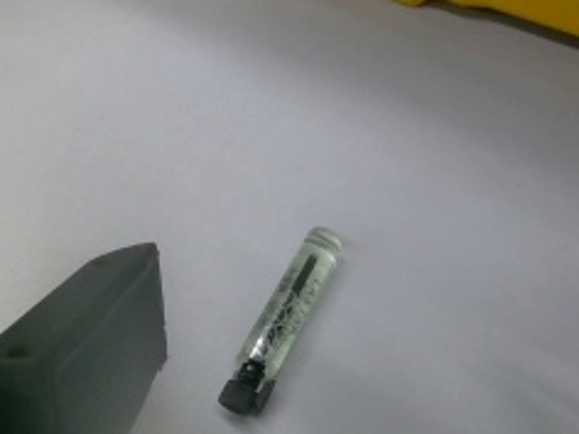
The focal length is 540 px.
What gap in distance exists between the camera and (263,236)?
0.513ft

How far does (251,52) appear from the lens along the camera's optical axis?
218mm

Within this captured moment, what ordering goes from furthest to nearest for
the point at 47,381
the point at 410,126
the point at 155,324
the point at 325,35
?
the point at 325,35 > the point at 410,126 > the point at 155,324 > the point at 47,381

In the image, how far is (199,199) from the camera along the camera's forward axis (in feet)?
0.56

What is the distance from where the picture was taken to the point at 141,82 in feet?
0.70

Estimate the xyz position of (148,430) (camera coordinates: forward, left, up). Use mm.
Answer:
(125, 32, -50)

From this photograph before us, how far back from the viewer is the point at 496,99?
180 millimetres

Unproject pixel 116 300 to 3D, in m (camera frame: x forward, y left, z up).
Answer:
(0.078, 0.024, -0.012)

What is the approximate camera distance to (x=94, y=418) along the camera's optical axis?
0.233 feet

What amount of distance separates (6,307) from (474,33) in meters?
0.19

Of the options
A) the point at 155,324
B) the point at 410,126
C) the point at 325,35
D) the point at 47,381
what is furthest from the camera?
the point at 325,35

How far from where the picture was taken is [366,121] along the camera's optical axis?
18.2 cm

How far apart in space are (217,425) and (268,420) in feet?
0.04

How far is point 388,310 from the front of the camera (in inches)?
5.32

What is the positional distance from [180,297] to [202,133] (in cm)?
6.7

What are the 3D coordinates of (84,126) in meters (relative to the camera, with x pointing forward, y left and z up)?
(0.202, 0.074, 0.033)

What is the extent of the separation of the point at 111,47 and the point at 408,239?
0.16m

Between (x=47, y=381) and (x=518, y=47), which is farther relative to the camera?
(x=518, y=47)

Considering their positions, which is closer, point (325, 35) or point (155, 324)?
point (155, 324)

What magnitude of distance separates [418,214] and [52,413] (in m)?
0.11

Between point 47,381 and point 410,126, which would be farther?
point 410,126

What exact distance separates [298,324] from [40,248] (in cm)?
8.5

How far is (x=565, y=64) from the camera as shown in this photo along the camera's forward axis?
18.6 centimetres
